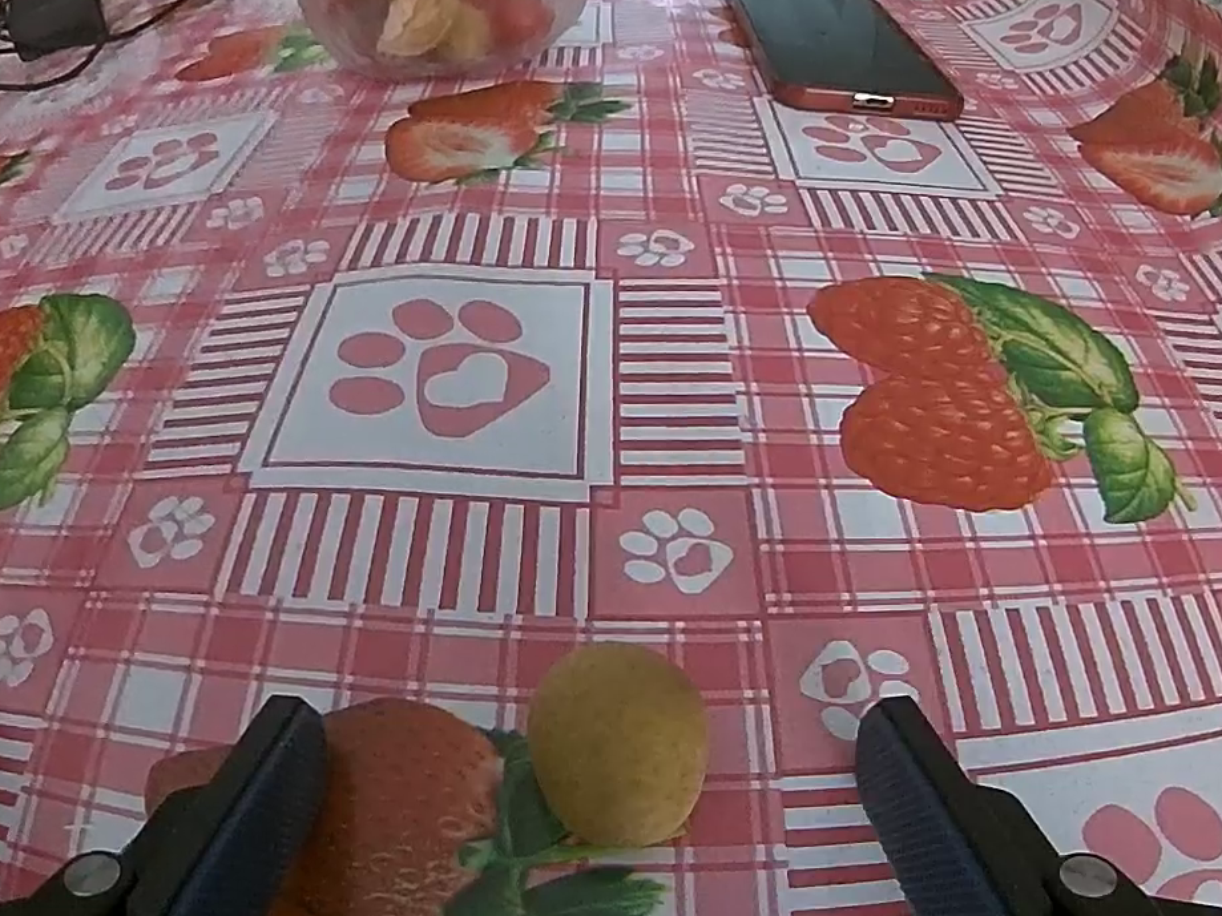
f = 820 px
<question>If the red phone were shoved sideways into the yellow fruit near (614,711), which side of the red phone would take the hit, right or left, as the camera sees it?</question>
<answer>left</answer>
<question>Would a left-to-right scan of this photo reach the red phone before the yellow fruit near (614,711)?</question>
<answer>no</answer>
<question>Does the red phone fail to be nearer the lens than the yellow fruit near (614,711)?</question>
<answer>yes</answer>
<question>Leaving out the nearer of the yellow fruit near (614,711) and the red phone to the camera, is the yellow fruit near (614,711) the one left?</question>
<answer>no</answer>
